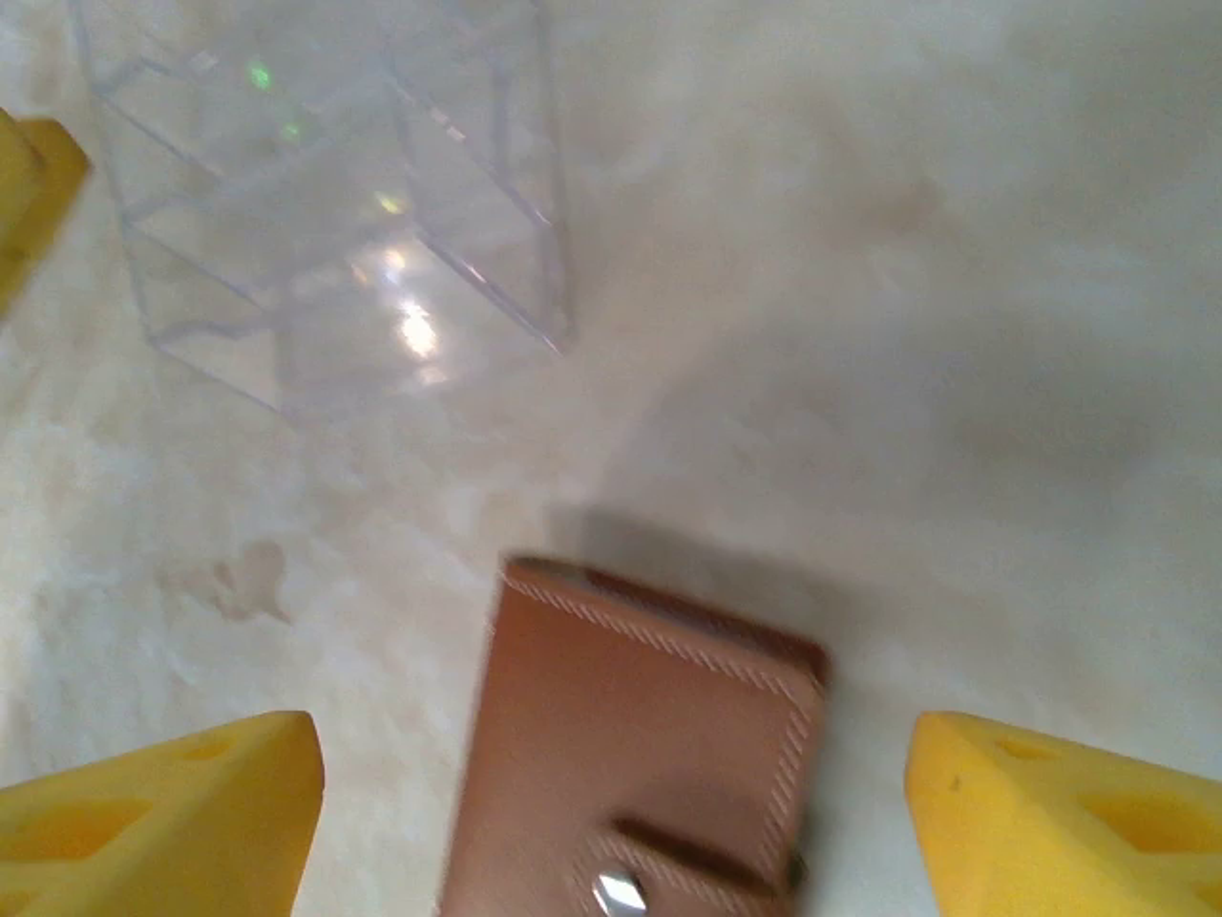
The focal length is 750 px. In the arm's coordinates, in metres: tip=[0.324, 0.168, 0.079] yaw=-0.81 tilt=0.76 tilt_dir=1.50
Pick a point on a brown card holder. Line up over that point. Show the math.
Brown card holder: at (646, 736)
Going straight down, the gripper lands at: (760, 682)
Gap right in the picture ~ -0.023 m
Gap up in the picture ~ -0.013 m
Picture right, in the arm's axes = (cos(yaw), sin(yaw)) = (cos(-0.81), sin(-0.81)) = (0.689, -0.724)
Picture up, in the arm's axes = (-sin(yaw), cos(yaw)) = (0.724, 0.689)
Move = gap right * picture right + gap up * picture up = -0.023 * (0.689, -0.724) + (-0.013) * (0.724, 0.689) = (-0.025, 0.008) m
Goal = tip + move = (0.324, 0.168) + (-0.025, 0.008) = (0.299, 0.176) m
Length of the move = sqrt((-0.025)**2 + 0.008**2) = 0.026 m
Lined up before the move (within 0.02 m)? 0.026 >= 0.02, so no
